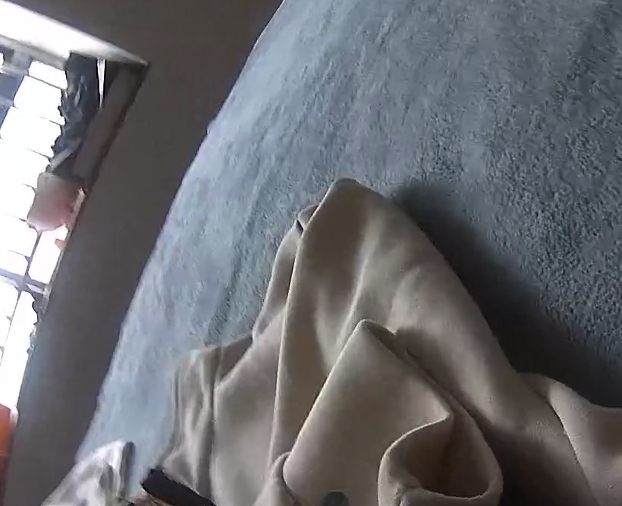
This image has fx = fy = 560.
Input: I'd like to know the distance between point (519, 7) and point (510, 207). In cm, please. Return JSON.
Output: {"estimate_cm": 12.3}
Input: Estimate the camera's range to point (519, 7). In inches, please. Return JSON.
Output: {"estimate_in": 9.8}
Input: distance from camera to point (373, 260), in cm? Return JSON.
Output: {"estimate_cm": 21.9}
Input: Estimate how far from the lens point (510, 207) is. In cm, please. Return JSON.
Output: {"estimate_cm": 19.6}
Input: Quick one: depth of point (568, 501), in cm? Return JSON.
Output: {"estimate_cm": 10.0}
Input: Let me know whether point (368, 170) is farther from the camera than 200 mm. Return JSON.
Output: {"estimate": true}
